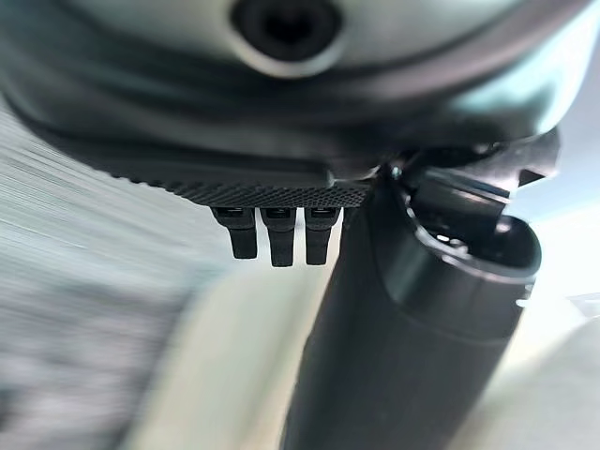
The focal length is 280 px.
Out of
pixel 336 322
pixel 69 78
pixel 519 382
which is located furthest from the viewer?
pixel 519 382

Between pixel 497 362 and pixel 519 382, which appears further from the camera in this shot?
pixel 519 382

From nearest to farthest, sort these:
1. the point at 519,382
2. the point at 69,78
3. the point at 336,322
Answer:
the point at 69,78, the point at 336,322, the point at 519,382

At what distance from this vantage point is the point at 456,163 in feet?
0.189

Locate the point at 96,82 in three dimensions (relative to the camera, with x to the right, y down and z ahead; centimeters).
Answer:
(-3.5, -2.5, 4.6)

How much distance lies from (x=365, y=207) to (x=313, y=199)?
0.080 feet

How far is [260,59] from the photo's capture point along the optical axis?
0.147ft

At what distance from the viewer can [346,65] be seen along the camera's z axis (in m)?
0.045

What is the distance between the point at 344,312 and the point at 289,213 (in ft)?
0.233

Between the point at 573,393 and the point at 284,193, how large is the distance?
0.233 m

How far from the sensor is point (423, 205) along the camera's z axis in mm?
61

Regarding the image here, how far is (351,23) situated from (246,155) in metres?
0.028

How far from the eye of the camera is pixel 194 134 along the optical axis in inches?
2.05

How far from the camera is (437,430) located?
0.219 ft

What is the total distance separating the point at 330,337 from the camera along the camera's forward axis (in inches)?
2.75

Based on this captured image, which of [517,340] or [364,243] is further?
[517,340]

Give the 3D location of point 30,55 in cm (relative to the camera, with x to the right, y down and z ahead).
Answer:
(-4.4, -2.8, 4.3)

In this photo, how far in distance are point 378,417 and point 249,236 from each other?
0.107m

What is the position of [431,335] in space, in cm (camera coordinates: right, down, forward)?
(2.3, 2.0, 5.6)

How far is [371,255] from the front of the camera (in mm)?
60

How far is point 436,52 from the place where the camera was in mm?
44

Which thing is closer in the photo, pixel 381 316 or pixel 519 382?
pixel 381 316
